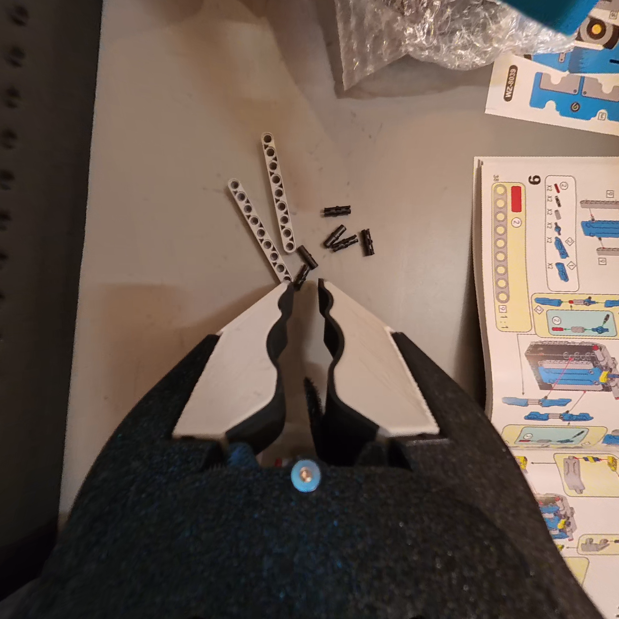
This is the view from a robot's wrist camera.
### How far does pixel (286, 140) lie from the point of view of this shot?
16.0 cm

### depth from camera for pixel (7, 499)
14.8 cm

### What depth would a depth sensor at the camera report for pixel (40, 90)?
14.1 cm

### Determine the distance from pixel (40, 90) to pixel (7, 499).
22.9 cm

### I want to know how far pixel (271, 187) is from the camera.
15.5 cm

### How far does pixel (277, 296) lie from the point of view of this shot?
11.7 cm

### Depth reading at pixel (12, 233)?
14.1 cm

